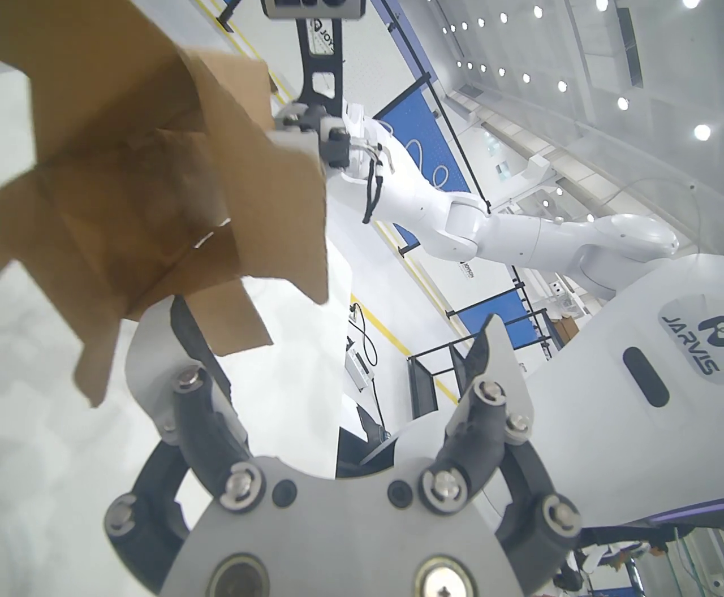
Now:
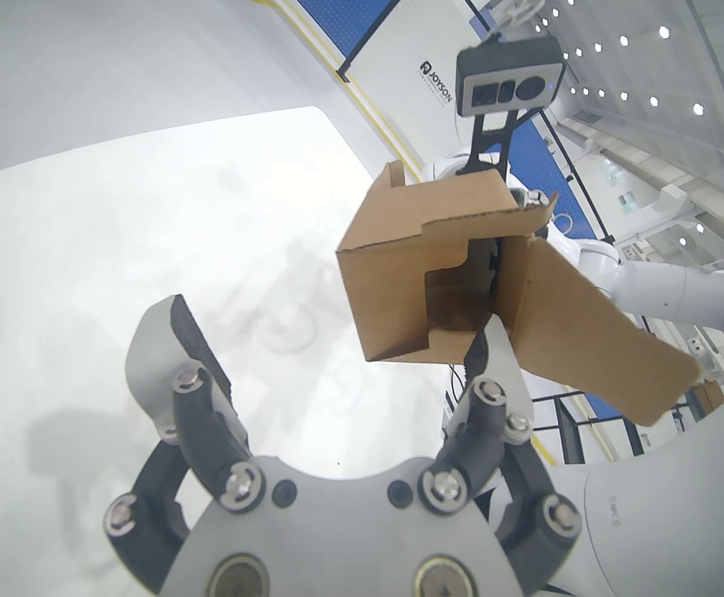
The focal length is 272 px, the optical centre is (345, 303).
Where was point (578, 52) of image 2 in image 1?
[463, 25]
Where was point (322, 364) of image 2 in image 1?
hidden
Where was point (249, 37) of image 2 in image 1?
out of view
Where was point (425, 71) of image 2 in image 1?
[316, 28]
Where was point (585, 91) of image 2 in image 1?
[469, 65]
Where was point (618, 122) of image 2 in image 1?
[496, 97]
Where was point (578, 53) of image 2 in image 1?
[463, 27]
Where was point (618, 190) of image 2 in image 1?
[495, 160]
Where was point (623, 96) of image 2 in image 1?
[501, 72]
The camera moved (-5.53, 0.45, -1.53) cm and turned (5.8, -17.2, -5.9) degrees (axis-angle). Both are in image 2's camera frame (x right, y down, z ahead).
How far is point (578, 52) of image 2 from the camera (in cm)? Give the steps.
In image 1: (463, 25)
Lens distortion: too large to triangulate
Estimated depth ≈ 385.2 cm
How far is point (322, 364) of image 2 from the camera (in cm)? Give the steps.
In image 1: hidden, so can't triangulate
Estimated depth ≈ 34.1 cm
